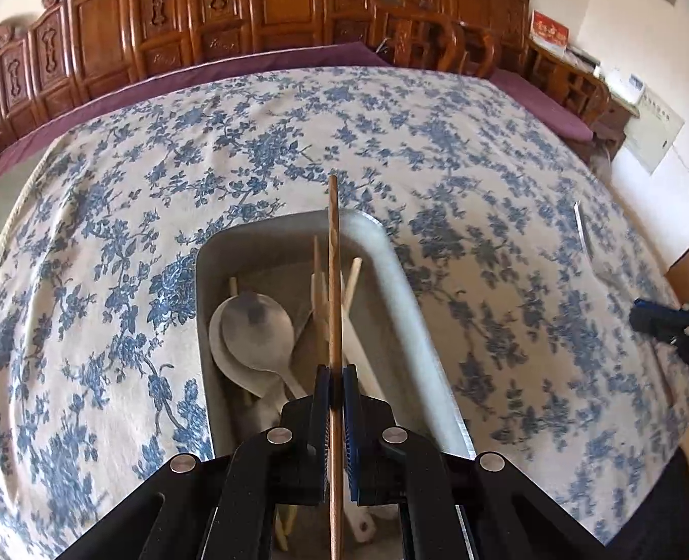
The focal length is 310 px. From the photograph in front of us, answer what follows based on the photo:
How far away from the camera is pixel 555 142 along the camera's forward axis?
0.466m

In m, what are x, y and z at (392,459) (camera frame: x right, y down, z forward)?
(0.012, 0.044, 0.067)

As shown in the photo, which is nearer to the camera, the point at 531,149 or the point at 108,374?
the point at 108,374

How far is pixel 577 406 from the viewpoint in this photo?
0.197 m

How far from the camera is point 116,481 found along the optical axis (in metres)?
0.138

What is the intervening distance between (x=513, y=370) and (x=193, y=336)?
0.805 feet

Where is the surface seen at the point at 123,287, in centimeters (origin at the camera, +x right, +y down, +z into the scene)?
(-19.2, 0.4, 22.2)

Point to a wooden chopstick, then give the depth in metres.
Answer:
(333, 277), 0.149 metres

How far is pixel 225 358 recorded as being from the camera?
172 mm

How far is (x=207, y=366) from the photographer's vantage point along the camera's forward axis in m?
0.150

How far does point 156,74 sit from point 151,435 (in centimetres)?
123.5

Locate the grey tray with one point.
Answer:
[401, 277]

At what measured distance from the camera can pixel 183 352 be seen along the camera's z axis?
0.649 ft

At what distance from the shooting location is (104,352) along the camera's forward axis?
0.189m

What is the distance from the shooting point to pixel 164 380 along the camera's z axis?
185 mm

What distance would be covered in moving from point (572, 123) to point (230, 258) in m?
1.269

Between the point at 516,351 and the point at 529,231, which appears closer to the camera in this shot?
the point at 516,351

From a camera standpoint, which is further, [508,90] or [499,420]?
[508,90]

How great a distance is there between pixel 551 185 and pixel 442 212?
0.228 m
